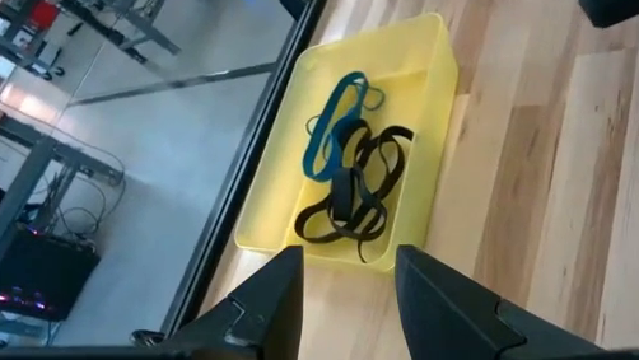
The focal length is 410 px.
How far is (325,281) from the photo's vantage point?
0.418m

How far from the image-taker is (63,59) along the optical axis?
4.730m

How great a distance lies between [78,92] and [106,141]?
52.83 inches

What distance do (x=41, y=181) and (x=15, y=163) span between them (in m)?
0.201

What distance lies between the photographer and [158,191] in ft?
8.986

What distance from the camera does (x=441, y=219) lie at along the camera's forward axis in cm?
37.1

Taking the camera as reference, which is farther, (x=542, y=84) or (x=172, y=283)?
(x=172, y=283)

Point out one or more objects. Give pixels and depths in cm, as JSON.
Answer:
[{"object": "bin", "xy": [411, 84], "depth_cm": 46.7}]

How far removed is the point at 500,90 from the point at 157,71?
3.812 m

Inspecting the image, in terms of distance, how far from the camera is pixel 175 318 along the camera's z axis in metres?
0.512

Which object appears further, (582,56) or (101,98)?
(101,98)

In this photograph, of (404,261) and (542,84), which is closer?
(404,261)

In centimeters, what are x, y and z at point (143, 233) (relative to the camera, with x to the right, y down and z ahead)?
(-112.5, 34.2, 261.4)

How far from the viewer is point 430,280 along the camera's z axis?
0.082 m

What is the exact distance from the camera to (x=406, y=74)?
0.479 meters

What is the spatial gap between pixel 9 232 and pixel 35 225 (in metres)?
0.325

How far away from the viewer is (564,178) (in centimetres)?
32.3

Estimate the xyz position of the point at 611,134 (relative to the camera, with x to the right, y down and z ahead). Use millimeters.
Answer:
(226, -35, 316)
